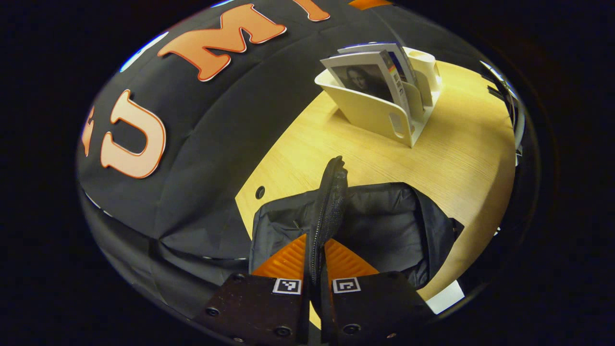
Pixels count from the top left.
The scene depth at the surface at (382, 122) is 0.303 m.
The scene depth at the rack at pixel (375, 113) is 0.287 m.
The scene depth at the surface at (305, 266) is 0.086 m.
The scene depth at the surface at (342, 265) is 0.085 m.
The scene depth at the surface at (262, 65) is 0.384 m.
